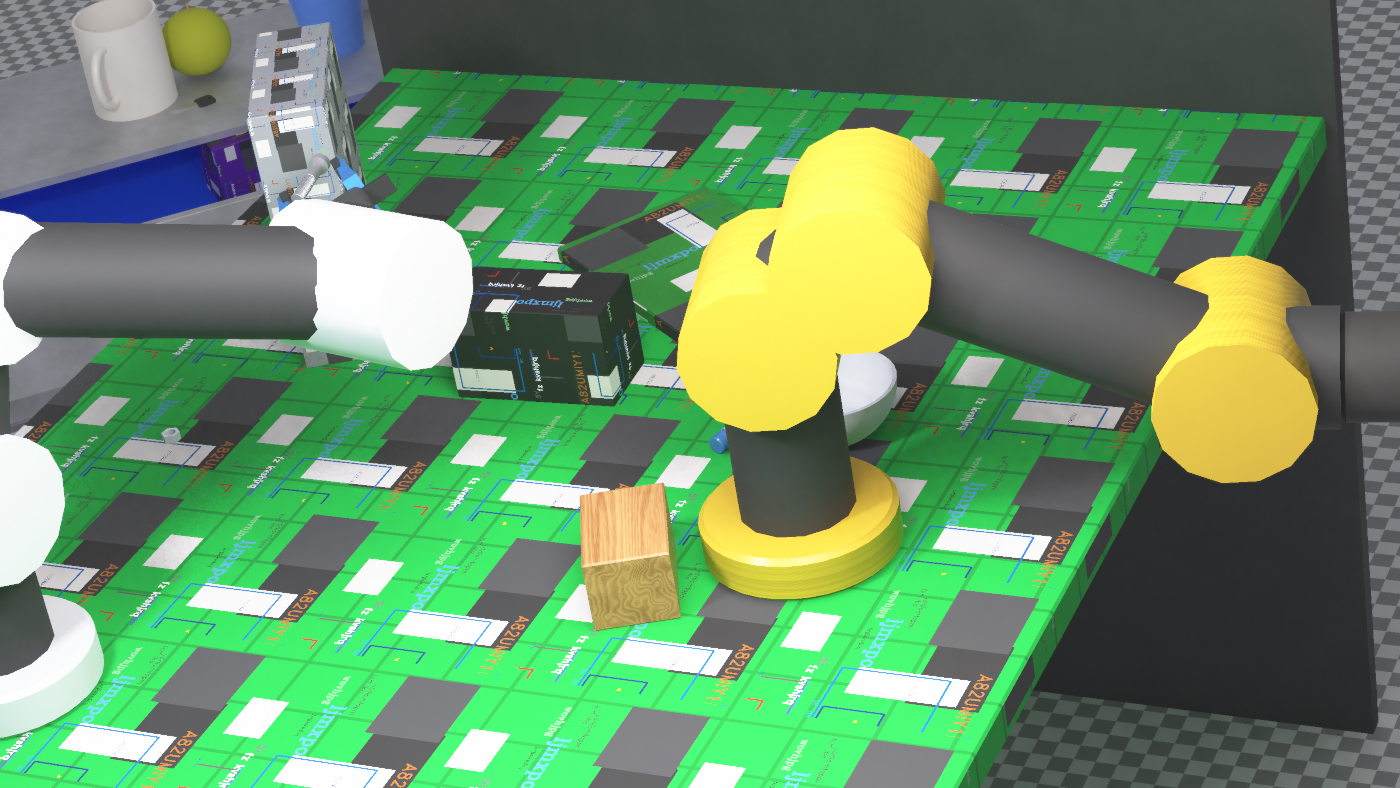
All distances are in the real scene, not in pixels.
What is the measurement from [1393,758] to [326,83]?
1188 millimetres

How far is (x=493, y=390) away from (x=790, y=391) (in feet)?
1.416

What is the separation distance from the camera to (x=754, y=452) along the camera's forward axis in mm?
2287

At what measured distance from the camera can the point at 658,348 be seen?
2638 mm

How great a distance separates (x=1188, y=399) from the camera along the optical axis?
2.200 metres

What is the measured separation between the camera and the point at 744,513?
233.1 cm

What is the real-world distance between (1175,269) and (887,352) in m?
0.240

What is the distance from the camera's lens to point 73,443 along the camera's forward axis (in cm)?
264.9

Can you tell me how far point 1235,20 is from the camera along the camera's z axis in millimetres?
2788

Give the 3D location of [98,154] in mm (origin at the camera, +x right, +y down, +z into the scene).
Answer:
(-639, -254, 3568)

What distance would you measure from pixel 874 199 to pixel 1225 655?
1107 mm

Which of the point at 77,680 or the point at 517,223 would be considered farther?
the point at 517,223

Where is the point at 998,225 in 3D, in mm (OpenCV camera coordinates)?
(197, -111, 2222)

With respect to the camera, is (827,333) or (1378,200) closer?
(827,333)

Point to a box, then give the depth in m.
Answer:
(548, 337), 2.557 m

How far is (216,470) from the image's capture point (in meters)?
2.580

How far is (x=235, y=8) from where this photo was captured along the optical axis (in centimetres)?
500.9

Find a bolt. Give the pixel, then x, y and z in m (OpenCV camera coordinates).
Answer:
[311, 176], at (-0.294, -0.165, 2.543)

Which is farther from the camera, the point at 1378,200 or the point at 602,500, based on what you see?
the point at 1378,200
